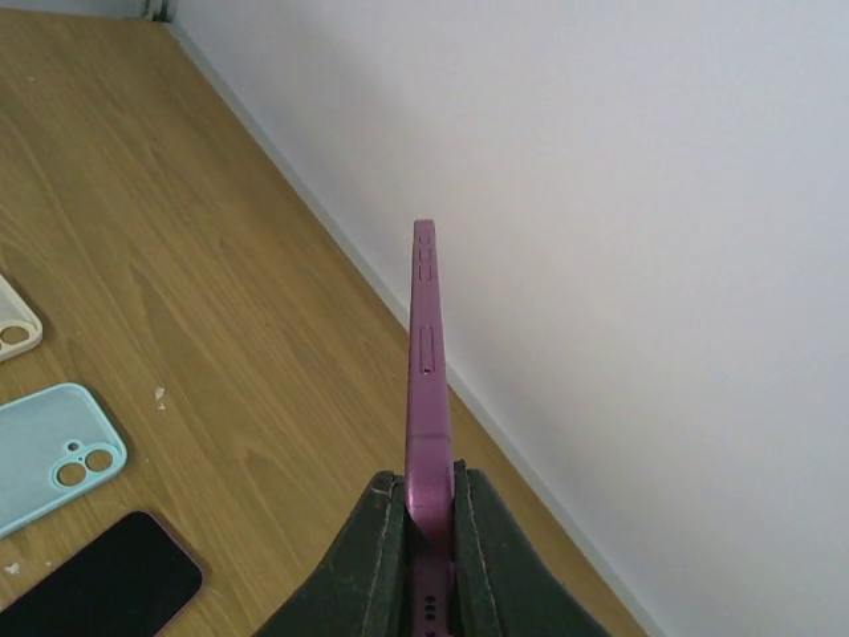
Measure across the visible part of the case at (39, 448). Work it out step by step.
Physical size ≈ 7.5 cm
Edges: (14, 402), (67, 500)
Size in pixels = sqrt((67 - 14)^2 + (500 - 402)^2) = 111 px
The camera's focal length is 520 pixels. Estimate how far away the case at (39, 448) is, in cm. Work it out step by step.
Distance = focal length * physical size / size in pixels = 520 * 7.5 / 111 = 35.1 cm
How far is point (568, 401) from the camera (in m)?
0.52
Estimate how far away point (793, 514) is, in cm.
42.9
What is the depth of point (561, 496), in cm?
57.2
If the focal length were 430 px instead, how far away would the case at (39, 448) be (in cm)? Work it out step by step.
Distance = focal length * physical size / size in pixels = 430 * 7.5 / 111 = 29.1 cm
